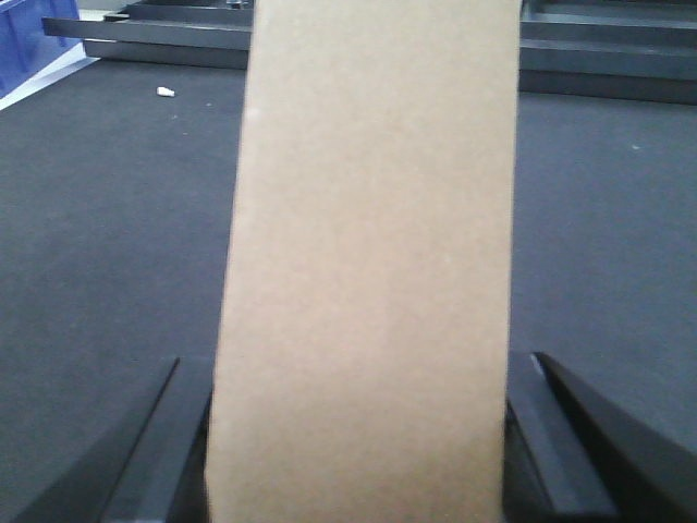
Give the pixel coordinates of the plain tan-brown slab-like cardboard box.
369,272

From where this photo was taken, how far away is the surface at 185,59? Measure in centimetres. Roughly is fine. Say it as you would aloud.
One hundred twelve centimetres

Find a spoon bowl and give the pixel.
Spoon bowl not found

